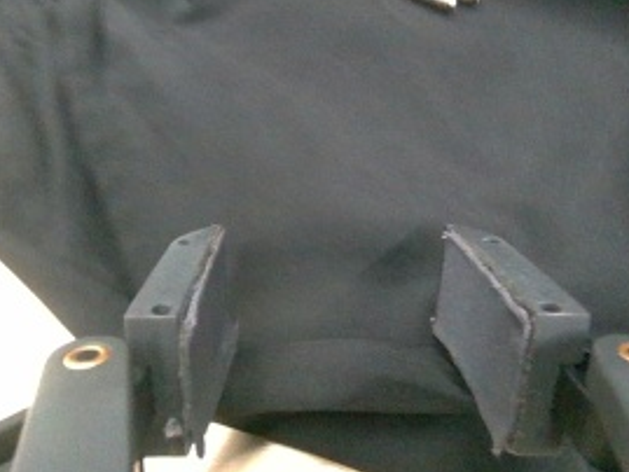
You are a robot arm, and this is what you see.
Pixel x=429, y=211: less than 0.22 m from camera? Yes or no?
yes

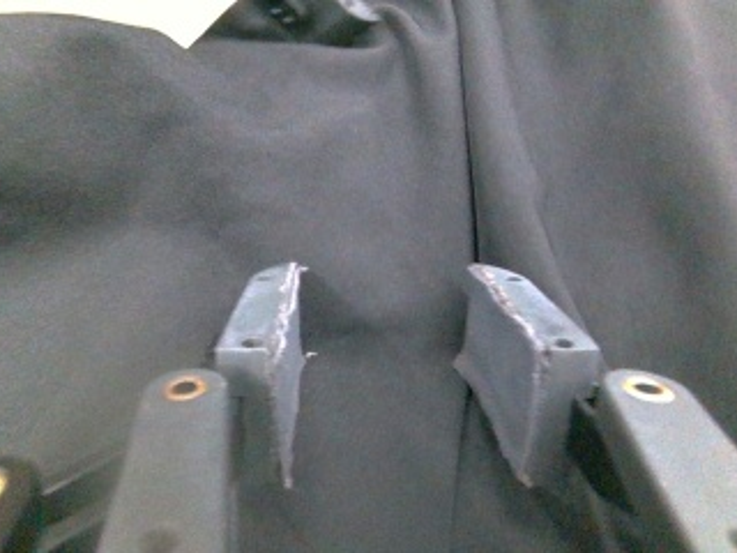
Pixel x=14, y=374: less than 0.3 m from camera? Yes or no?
yes

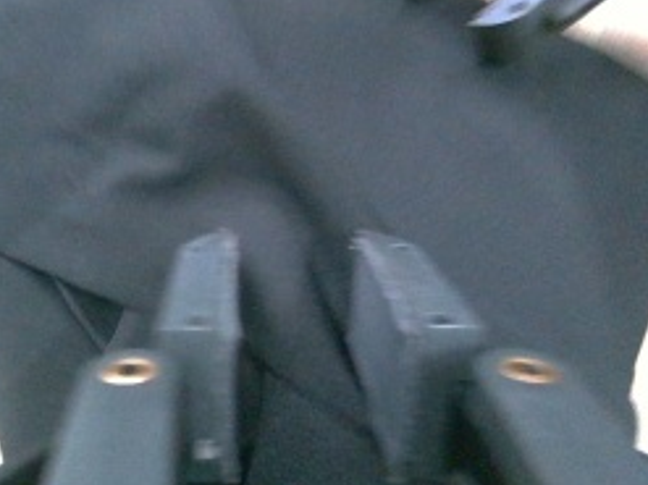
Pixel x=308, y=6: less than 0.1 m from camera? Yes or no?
no

